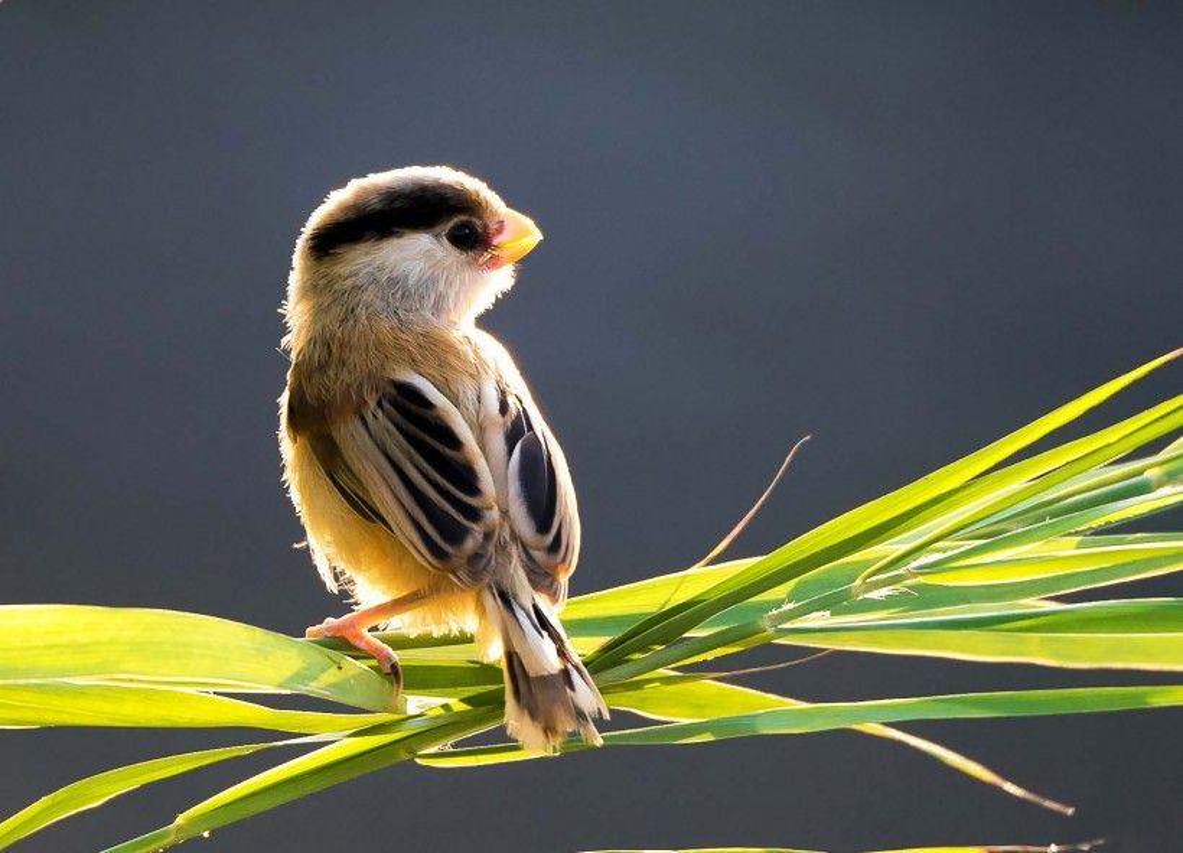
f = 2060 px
Check whether the small bird at (x=432, y=439) measures more than 8 cm from side to side. Write 1 for yes and 0 for no.
=> 0
What length does the small bird at (x=432, y=439) have (cm)?
=> 8.5 cm.
